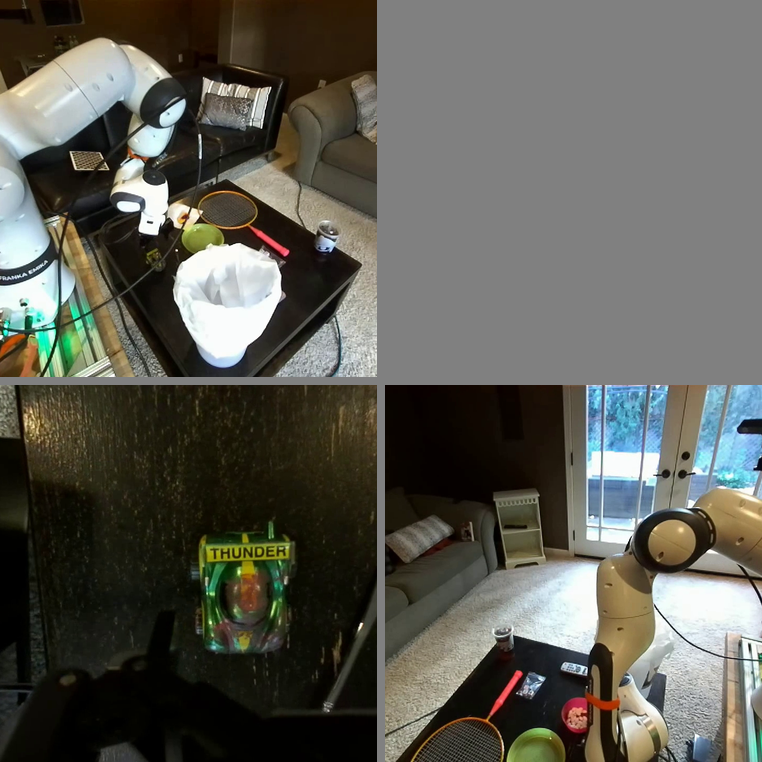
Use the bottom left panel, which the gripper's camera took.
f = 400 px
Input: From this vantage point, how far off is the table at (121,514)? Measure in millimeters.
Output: 259 mm.
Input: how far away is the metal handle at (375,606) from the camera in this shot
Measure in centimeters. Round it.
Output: Maybe 27 cm.
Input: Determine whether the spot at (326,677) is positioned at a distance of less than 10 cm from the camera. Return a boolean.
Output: false
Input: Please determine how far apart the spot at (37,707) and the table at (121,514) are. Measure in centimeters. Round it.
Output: About 18 cm, straight-line.
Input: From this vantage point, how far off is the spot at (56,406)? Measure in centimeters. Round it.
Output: Roughly 25 cm from the viewpoint.
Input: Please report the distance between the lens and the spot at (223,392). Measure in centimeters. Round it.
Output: That's 24 cm.
